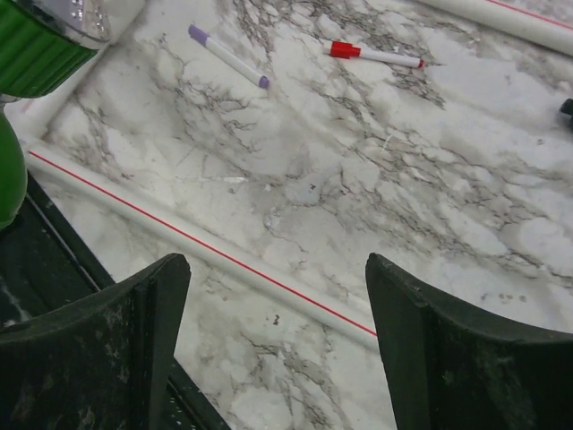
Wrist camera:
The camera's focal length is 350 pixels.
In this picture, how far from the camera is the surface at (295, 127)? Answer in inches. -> 15.0 in.
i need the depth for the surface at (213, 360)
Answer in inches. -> 12.7 in.
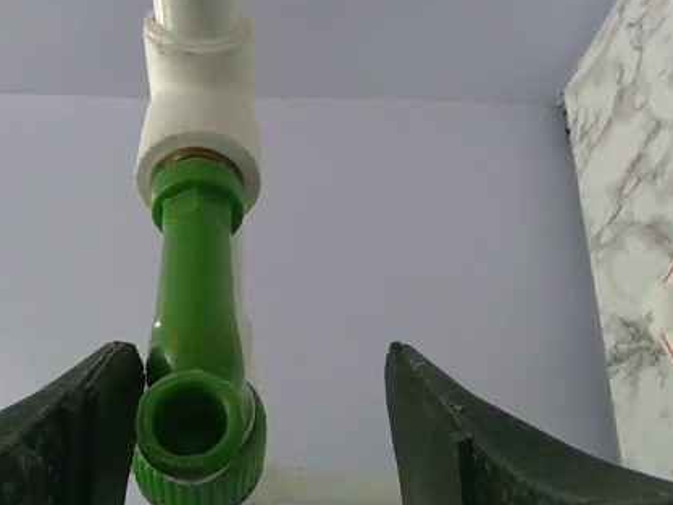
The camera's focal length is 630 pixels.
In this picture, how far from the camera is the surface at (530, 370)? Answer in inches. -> 29.3 in.
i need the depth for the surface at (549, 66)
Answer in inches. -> 32.8 in.
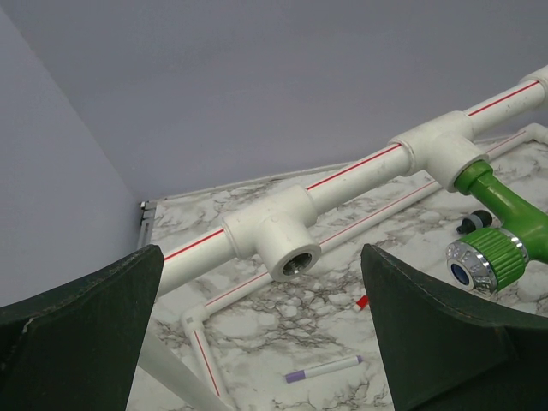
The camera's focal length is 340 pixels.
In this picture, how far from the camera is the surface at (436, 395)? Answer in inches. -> 3.2 in.
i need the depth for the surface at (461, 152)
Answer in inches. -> 9.6 in.
